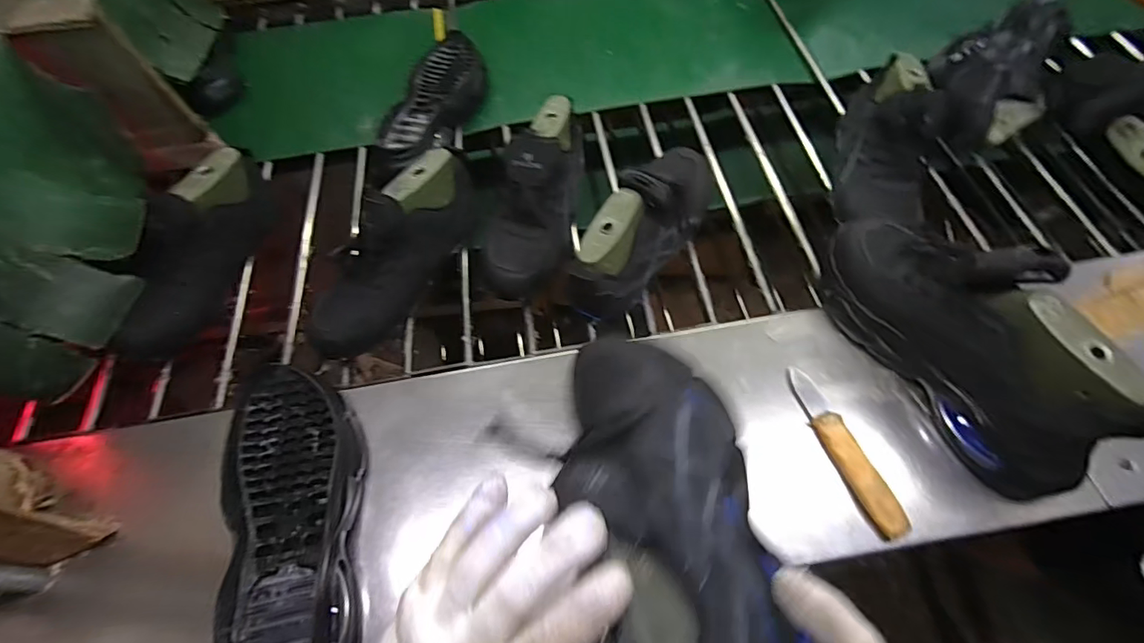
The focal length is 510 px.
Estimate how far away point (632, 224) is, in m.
0.532
